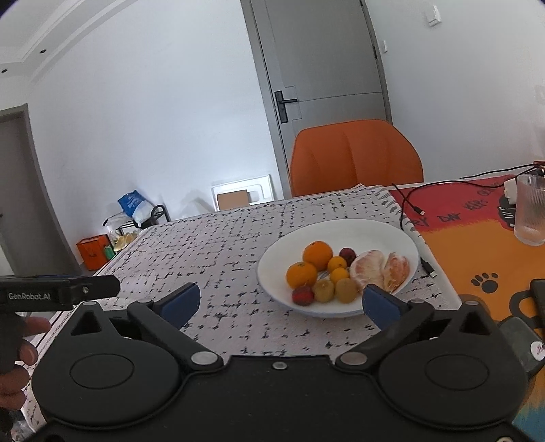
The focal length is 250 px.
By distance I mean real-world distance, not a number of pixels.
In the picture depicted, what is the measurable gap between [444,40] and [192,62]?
64.44 inches

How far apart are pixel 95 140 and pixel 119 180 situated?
18.38 inches

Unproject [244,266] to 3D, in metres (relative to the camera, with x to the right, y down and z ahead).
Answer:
(-0.058, 0.067, 0.406)

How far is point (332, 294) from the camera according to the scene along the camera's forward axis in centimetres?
27.8

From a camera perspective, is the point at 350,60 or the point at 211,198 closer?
the point at 350,60

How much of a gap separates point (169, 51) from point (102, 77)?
713mm

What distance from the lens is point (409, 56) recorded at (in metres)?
1.030

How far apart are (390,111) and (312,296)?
176.2cm

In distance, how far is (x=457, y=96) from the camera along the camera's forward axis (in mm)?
761

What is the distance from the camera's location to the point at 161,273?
424 millimetres

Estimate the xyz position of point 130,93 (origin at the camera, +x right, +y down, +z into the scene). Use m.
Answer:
(-1.232, -1.084, 1.617)

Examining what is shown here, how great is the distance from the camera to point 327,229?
1.307 ft

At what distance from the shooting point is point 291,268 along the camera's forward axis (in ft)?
1.031

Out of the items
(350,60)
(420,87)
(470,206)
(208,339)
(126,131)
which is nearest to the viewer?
(208,339)

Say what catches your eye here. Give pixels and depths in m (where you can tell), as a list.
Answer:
- orange mat (484, 258): 0.282 m
- peeled mandarin (397, 267): 0.262 m
- ribbed glass (531, 213)
- red fruit (302, 295): 0.280 m
- white plate (382, 231): 0.352 m
- dark red plum (347, 255): 0.334 m

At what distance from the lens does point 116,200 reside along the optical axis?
2.028 m

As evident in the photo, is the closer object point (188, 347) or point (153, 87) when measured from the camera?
point (188, 347)

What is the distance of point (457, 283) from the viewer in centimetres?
26.3
